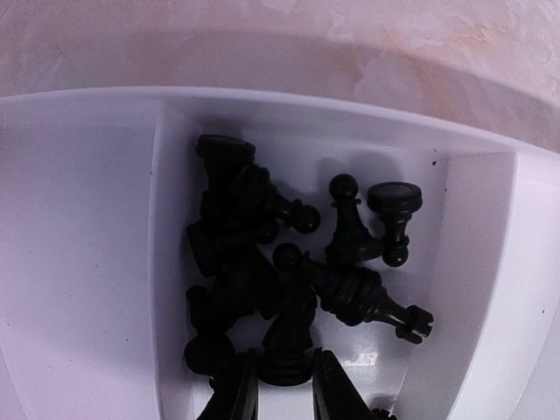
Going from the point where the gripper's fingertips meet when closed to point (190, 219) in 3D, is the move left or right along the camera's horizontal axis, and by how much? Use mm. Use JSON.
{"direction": "left", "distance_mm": 27}

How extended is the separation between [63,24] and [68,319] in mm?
112

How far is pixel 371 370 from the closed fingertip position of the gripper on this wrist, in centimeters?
3.2

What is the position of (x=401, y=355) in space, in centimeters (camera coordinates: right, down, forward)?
(4.3, 5.2, 9.7)

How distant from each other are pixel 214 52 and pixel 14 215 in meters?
0.096

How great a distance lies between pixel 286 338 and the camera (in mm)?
86

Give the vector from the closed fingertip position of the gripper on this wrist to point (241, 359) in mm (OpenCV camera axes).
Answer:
(-13, -6, -9)

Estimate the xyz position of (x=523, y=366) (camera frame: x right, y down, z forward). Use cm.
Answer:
(11.4, 7.3, 10.0)

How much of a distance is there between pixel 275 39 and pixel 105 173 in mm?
68

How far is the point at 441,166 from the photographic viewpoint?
0.295 ft

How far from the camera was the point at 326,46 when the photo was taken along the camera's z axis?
0.086 m

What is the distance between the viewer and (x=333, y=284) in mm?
81

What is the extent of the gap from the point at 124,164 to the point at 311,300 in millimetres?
70

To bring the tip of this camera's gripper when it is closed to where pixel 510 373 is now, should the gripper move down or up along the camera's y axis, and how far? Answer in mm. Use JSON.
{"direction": "down", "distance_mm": 24}

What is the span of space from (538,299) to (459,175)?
73 mm

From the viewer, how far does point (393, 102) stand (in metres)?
0.089

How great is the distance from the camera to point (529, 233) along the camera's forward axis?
9.2 cm

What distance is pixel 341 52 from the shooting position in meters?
0.086

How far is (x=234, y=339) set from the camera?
9.4 cm

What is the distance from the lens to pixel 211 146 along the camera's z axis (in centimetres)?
7.9

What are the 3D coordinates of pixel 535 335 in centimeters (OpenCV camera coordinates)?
(11.5, 5.7, 9.8)

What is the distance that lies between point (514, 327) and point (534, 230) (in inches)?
1.64
